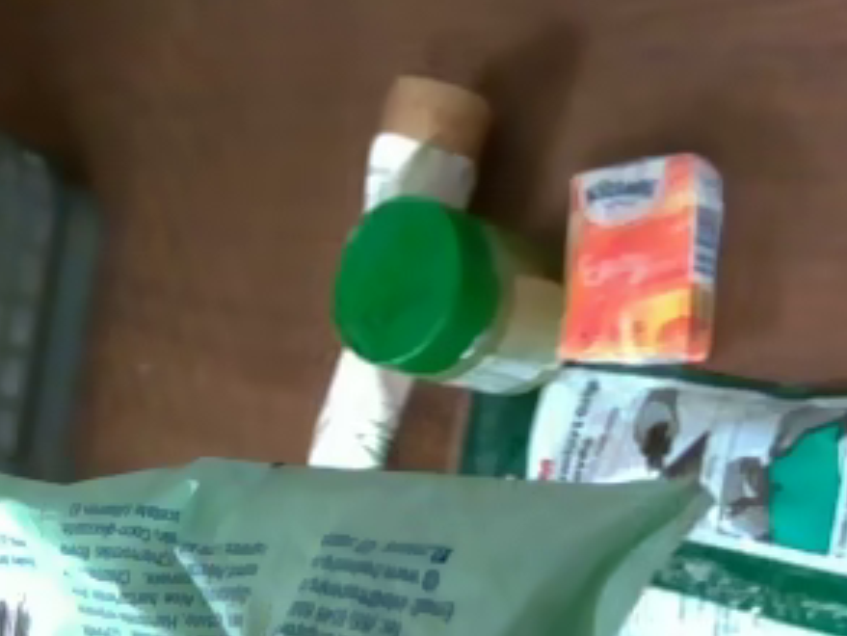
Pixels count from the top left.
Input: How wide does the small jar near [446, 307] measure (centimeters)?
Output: 8.7
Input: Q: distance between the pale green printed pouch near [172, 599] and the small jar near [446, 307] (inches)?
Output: 9.8
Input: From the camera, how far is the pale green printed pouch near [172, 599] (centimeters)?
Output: 10.1
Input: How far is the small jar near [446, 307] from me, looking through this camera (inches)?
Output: 13.3
